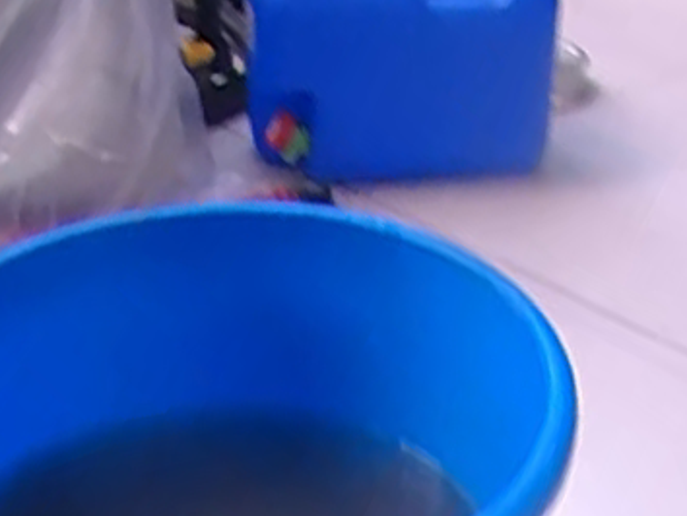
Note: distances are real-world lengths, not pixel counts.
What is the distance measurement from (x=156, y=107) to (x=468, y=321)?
605 mm

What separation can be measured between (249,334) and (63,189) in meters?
0.46

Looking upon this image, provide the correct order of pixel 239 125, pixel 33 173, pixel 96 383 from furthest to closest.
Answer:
pixel 239 125 > pixel 33 173 > pixel 96 383

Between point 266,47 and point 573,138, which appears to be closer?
point 266,47

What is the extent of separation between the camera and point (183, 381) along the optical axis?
566 mm

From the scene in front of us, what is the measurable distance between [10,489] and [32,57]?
0.49m

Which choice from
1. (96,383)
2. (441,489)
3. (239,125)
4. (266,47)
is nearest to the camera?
(441,489)

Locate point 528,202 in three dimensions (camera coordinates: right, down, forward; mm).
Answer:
(216, -64, 1283)

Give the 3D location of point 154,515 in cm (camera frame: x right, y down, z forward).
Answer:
(-9.4, 12.7, 56.2)

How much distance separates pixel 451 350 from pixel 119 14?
1.968ft

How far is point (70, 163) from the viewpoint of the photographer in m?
0.96

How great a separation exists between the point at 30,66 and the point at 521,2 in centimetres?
48.5

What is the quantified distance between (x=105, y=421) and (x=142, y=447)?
0.075 feet

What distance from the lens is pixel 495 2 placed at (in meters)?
1.09

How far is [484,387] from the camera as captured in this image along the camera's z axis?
1.568ft

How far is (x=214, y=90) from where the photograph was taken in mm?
1299

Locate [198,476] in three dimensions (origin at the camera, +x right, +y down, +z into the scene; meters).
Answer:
(-0.072, 0.108, 0.562)

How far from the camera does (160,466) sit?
565 mm

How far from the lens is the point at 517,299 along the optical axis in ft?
1.48

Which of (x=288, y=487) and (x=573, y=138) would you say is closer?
(x=288, y=487)

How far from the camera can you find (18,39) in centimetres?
95.6

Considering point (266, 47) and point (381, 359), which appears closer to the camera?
point (381, 359)

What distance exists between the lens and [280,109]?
113.7 centimetres
